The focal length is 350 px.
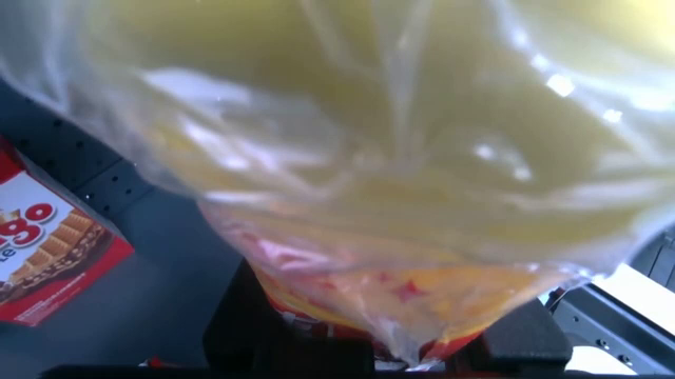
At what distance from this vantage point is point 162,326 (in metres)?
0.30

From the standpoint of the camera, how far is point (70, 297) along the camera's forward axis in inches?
11.94

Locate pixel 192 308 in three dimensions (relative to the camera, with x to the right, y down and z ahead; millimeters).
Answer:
(-125, 102, 305)

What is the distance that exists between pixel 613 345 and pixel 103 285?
0.58 meters

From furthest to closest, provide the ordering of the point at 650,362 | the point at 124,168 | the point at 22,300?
the point at 650,362
the point at 124,168
the point at 22,300

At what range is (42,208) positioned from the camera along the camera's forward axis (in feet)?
0.78

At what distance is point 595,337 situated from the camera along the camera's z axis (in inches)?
17.50

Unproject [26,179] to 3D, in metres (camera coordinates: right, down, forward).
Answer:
(-0.195, -0.008, 0.221)

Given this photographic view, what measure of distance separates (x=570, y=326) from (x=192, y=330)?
457 mm

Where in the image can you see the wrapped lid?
[381,137]

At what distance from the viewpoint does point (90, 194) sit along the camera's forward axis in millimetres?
316

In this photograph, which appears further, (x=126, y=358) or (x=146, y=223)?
(x=146, y=223)

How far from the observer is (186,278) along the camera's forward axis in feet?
1.04

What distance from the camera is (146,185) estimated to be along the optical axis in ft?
1.17

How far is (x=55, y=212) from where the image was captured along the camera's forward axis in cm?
24.8

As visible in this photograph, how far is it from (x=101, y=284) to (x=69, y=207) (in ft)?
0.31

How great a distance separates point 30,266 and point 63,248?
0.074 feet

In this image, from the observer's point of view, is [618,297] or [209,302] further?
[618,297]
